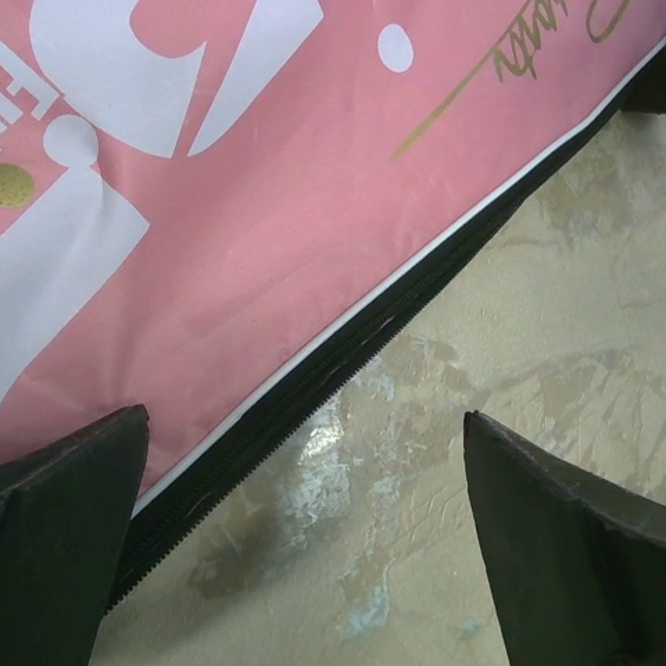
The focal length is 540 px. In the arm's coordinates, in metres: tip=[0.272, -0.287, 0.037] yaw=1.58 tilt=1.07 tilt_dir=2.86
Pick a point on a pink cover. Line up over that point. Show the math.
Pink cover: at (229, 165)
Spot straight below the gripper: (262, 426)
Offset right in the image ≈ -0.017 m
Offset up in the image ≈ 0.081 m
Image right, in the arm's axes = (cos(yaw), sin(yaw)) = (cos(1.58), sin(1.58)) = (-0.009, 1.000)
Image up, in the arm's axes = (-sin(yaw), cos(yaw)) = (-1.000, -0.009)
Move = offset right × image right + offset up × image up = -0.017 × (-0.009, 1.000) + 0.081 × (-1.000, -0.009) = (-0.081, -0.018) m
New position = tip + move = (0.272, -0.287) + (-0.081, -0.018) = (0.191, -0.305) m
Distance to move = √((-0.081)² + (-0.018)²) = 0.083 m
Lined up already (within 0.02 m)? 0.083 ≥ 0.02, so no
